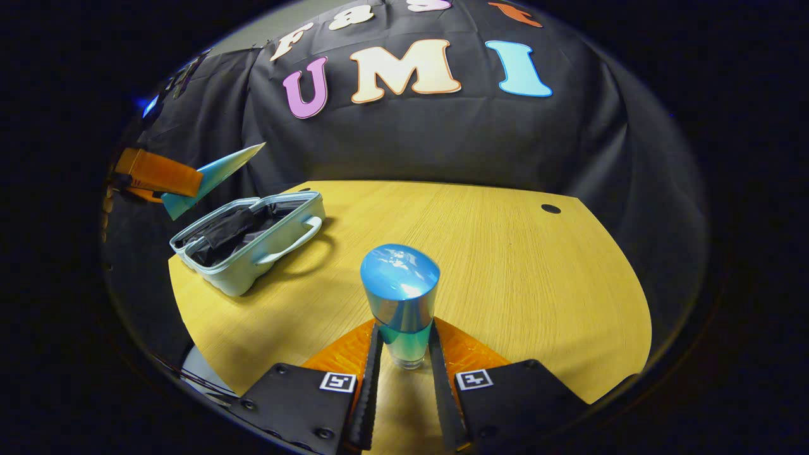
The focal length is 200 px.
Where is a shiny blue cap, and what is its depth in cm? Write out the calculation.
Pixel: (400, 273)
Endpoints: (363, 281), (435, 294)
Size in the image = √((435 − 363)² + (294 − 281)²) = 73 px
Actual size ≈ 3.3 cm
Distance from the camera = focal length × actual size ÷ size in the image = 200 × 3.3 ÷ 73 = 9.0 cm
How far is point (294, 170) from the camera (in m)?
0.832
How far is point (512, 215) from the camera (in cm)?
43.1
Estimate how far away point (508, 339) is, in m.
0.178
